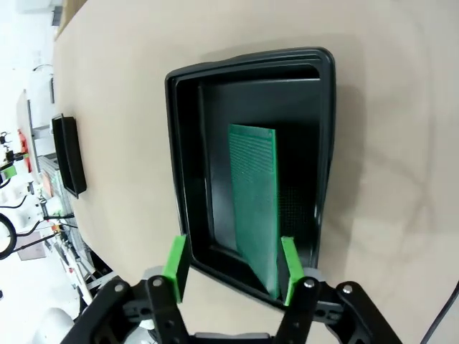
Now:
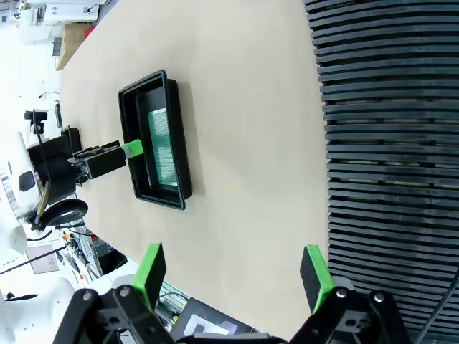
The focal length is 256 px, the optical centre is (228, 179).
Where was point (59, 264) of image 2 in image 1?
[47, 251]
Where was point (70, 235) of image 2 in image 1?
[60, 226]
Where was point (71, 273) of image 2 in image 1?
[59, 262]
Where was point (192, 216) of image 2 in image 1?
hidden
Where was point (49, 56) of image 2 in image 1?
[48, 26]
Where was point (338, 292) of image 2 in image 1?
on the gripper
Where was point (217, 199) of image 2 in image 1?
hidden
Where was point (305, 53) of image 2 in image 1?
out of view
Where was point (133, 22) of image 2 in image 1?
out of view
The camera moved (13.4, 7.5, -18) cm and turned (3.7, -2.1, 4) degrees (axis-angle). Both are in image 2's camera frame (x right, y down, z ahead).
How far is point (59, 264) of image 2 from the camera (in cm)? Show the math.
In image 1: (47, 251)
Lens distortion: too large to triangulate
Depth ~ 247.2 cm
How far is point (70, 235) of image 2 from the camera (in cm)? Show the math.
In image 1: (60, 226)
Lens distortion: too large to triangulate
Depth ~ 171.5 cm
